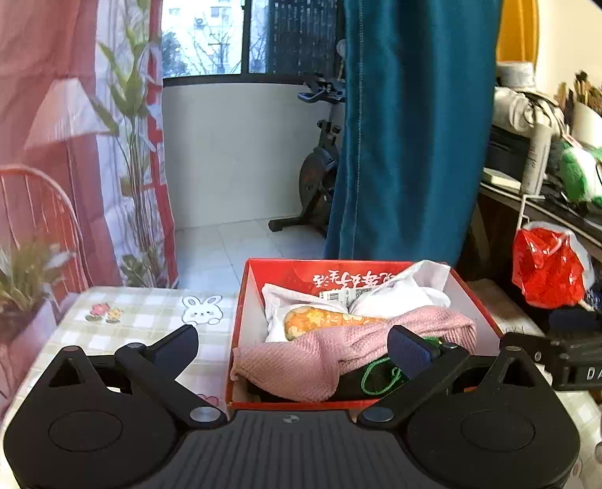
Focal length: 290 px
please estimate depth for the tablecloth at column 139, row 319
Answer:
44.4 cm.
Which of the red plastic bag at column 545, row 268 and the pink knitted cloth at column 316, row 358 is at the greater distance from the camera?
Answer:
The red plastic bag.
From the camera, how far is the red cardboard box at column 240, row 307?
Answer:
31.1 cm.
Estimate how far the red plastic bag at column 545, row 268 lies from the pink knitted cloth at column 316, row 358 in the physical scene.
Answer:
41.2 cm.
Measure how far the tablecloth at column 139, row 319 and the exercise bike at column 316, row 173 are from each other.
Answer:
149.2 cm.
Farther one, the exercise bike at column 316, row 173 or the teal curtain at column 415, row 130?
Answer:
The exercise bike.
